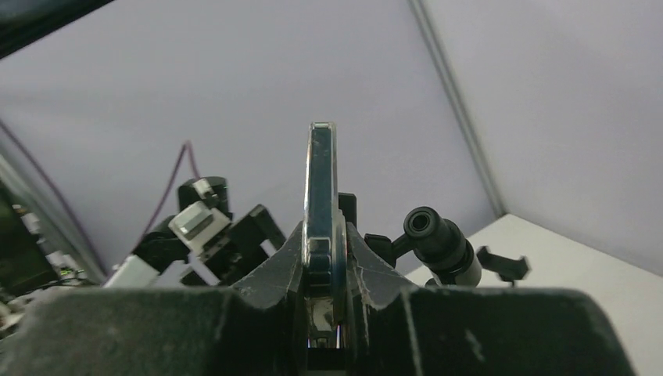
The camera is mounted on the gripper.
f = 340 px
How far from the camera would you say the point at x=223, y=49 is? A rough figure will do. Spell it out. Seven hundred eighty-seven millimetres.
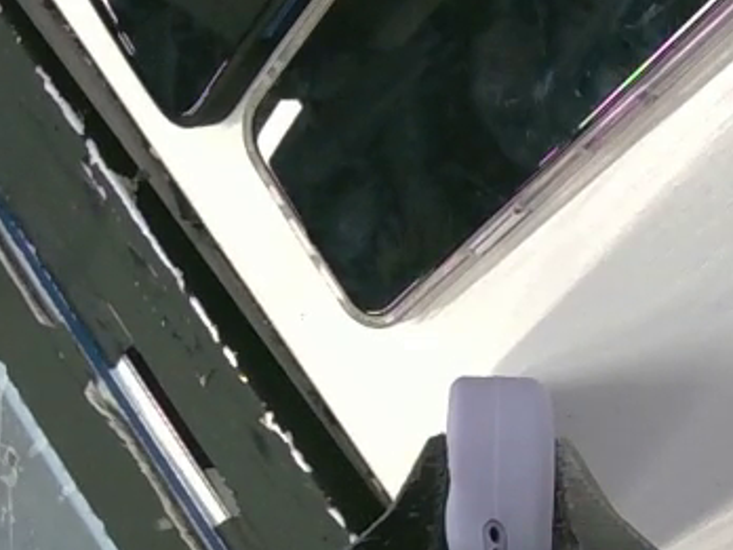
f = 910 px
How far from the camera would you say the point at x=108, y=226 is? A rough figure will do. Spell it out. Three hundred thirty-one millimetres.
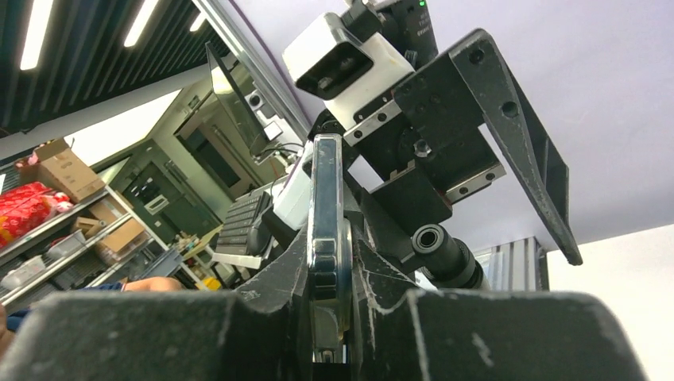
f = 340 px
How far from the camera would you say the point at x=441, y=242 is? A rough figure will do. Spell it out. Two hundred thirty-five millimetres.
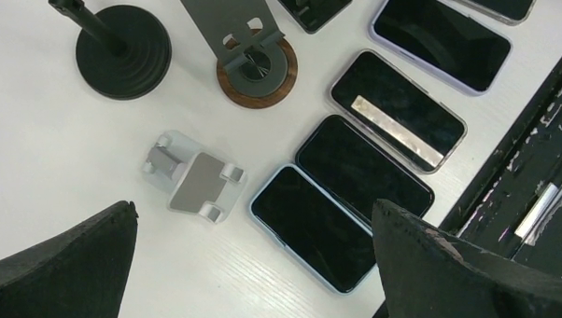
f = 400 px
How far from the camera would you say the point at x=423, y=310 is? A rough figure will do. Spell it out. One hundred three millimetres.
